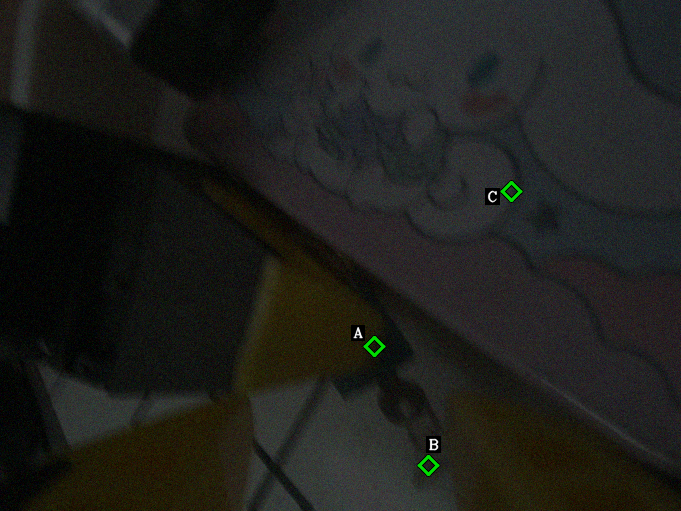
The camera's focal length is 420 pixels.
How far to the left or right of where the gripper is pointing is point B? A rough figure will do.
1 inch to the right
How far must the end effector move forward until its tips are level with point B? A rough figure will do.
approx. 1 inch
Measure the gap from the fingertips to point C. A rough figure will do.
approx. 2 inches
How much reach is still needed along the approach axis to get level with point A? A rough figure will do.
approx. 1 inch
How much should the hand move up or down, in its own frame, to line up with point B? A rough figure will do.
2 inches down
